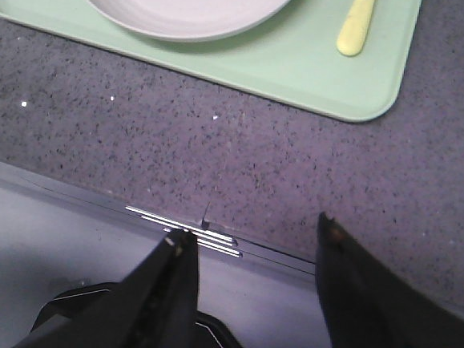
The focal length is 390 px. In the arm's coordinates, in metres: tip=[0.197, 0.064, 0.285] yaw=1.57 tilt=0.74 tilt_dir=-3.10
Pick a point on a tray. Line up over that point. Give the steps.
Tray: pixel (286, 61)
Where the gripper would land: (271, 301)
Gap right in the picture: about 0.023 m
Gap up in the picture: about 0.178 m
Picture right, in the arm's axes = (cos(yaw), sin(yaw)) = (cos(1.57), sin(1.57)) = (0.001, 1.000)
Picture up, in the arm's axes = (-sin(yaw), cos(yaw)) = (-1.000, 0.001)
Move = gap right * picture right + gap up * picture up = 0.023 * (0.001, 1.000) + 0.178 * (-1.000, 0.001) = (-0.178, 0.023) m
Goal = tip + move = (0.197, 0.064) + (-0.178, 0.023) = (0.019, 0.087) m
Distance to move = sqrt((-0.178)^2 + 0.023^2) = 0.179 m
Lined up before the move (within 0.02 m)? 0.179 >= 0.02, so no
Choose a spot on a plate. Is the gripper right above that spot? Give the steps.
Plate: pixel (187, 2)
Where the gripper would land: (271, 301)
Gap right in the picture: about -0.063 m
Gap up in the picture: about 0.237 m
Picture right, in the arm's axes = (cos(yaw), sin(yaw)) = (cos(1.57), sin(1.57)) = (0.001, 1.000)
Picture up, in the arm's axes = (-sin(yaw), cos(yaw)) = (-1.000, 0.001)
Move = gap right * picture right + gap up * picture up = -0.063 * (0.001, 1.000) + 0.237 * (-1.000, 0.001) = (-0.237, -0.063) m
Goal = tip + move = (0.197, 0.064) + (-0.237, -0.063) = (-0.040, 0.001) m
Distance to move = sqrt((-0.237)^2 + (-0.063)^2) = 0.245 m
Lined up (within 0.02 m)? 0.245 >= 0.02, so no
